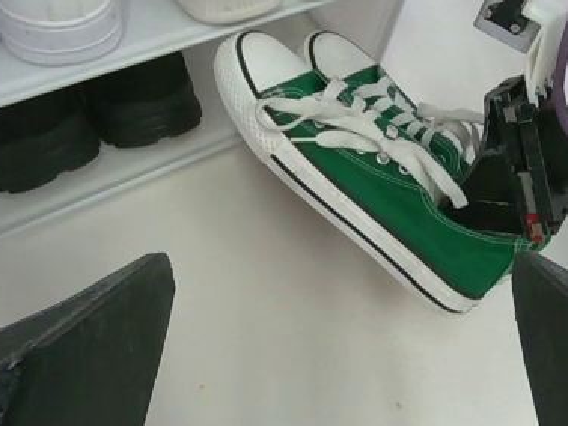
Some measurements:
(1) Nudging the plain black shoe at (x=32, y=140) sideways with fingers on its left side in the camera's view: away from the gripper or toward the gripper?
Solution: toward the gripper
(2) If the camera rolled a half turn around its lens axis, which side of the image would the green sneaker at (x=371, y=178) be on, right or left?
Solution: left
(3) In a left-to-right scan of the image, is the black sneaker at (x=143, y=106) met after or before the midpoint?
Solution: before
(4) If a waterline drawn on the image rose steadily from its bottom edge, which of the green sneaker at (x=371, y=178) or the black sneaker at (x=143, y=106) would it reach last?
Solution: the black sneaker
(5) Suppose a tracker confused the two and placed the plain black shoe at the black sneaker at (x=143, y=106)'s location. In the image, is its error toward the right or left?
Solution: right
(6) If you crop this photo a little at a time from the bottom edge, which of the black sneaker at (x=143, y=106) or the green sneaker at (x=371, y=178) gets cut off first?
Solution: the green sneaker
